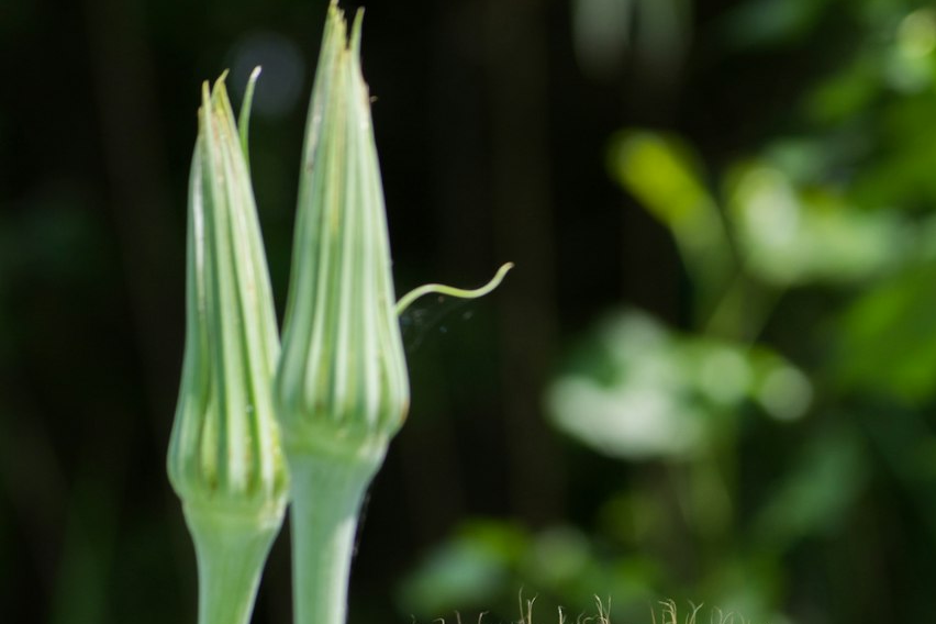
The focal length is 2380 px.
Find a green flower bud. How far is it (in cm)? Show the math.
Location: (340, 277)
Edges: (333, 0), (343, 461)
Size in the image = sqrt((343 - 333)**2 + (461 - 0)**2) = 461 px
Real size ~ 4.8 cm
Distance = focal length * real size / size in the image = 2380 * 4.8 / 461 = 24.8 cm
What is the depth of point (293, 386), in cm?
25.0
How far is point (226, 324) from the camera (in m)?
0.263
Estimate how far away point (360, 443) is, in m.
0.254
